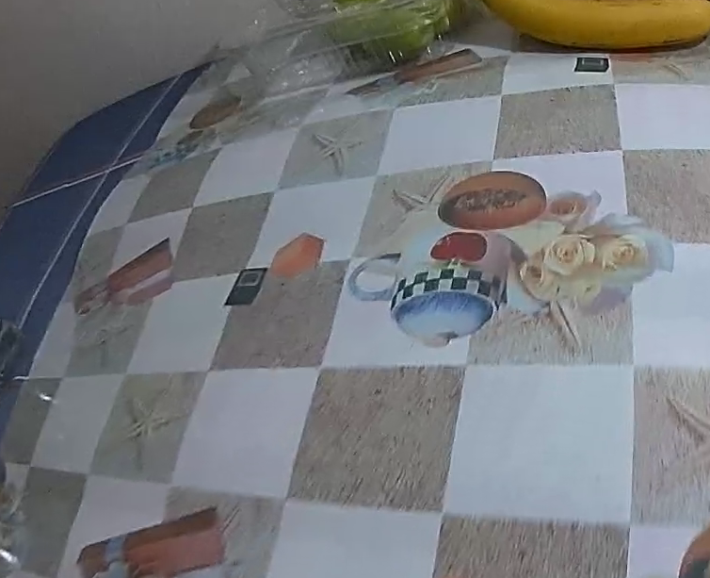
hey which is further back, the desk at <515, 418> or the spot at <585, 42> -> I'd go with the spot at <585, 42>.
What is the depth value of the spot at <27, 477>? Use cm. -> It's roughly 31 centimeters from the lens.
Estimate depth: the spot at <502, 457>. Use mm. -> Depth: 199 millimeters.
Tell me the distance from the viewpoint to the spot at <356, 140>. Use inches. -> It's about 14 inches away.
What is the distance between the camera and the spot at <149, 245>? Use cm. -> The spot at <149, 245> sits about 39 centimeters away.
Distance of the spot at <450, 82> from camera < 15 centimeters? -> No
